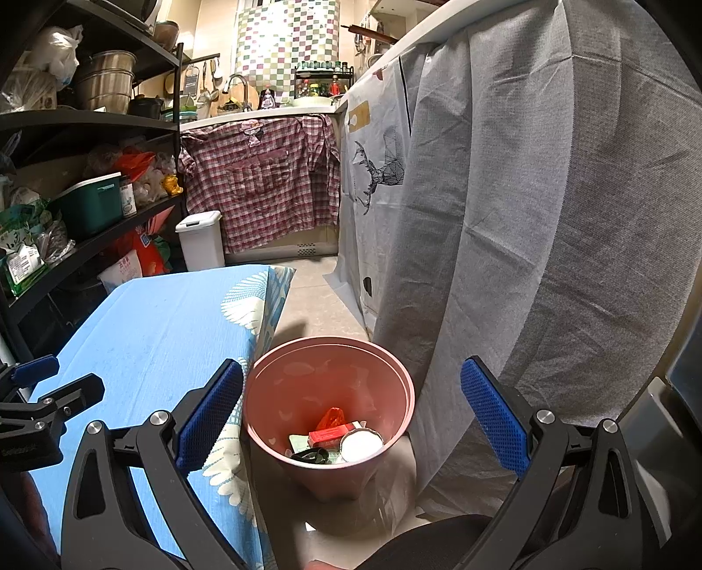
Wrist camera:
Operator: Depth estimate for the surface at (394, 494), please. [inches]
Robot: Depth: 16.8 inches.
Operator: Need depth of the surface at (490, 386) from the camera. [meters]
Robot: About 0.085 meters from the camera.
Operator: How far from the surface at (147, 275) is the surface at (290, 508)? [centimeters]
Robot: About 96.0 centimeters.
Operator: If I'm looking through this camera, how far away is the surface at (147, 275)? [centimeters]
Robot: About 84.8 centimeters.
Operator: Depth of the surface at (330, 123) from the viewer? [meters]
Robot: Its depth is about 1.132 meters.
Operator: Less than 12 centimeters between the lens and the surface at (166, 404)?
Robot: no
